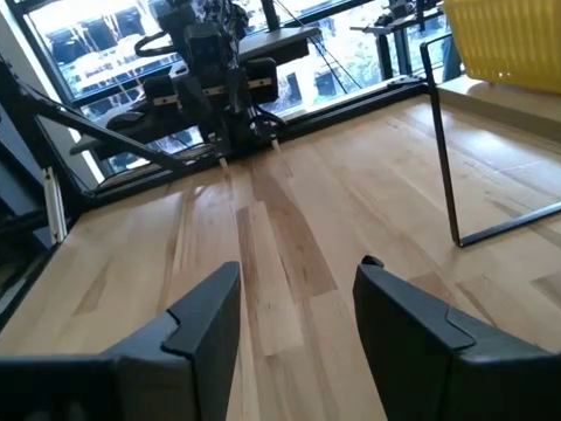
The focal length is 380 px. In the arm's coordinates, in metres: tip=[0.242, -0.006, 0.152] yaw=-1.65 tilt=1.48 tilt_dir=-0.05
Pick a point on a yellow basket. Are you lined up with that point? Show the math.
Yellow basket: pixel (535, 45)
Spot straight below the gripper: below the image
Gap right in the image ≈ 0.153 m
Gap up in the image ≈ 0.142 m
Image right, in the arm's axes = (cos(yaw), sin(yaw)) = (cos(-1.65), sin(-1.65)) = (-0.079, -0.997)
Image up, in the arm's axes = (-sin(yaw), cos(yaw)) = (0.997, -0.079)
Move = gap right · image right + gap up · image up = 0.153 · (-0.079, -0.997) + 0.142 · (0.997, -0.079) = (0.129, -0.164) m
Goal = tip + move = (0.242, -0.006) + (0.129, -0.164) = (0.371, -0.170) m
Length of the move = √(0.129² + (-0.164)²) = 0.209 m
Lined up (within 0.02 m)? 0.209 ≥ 0.02, so no
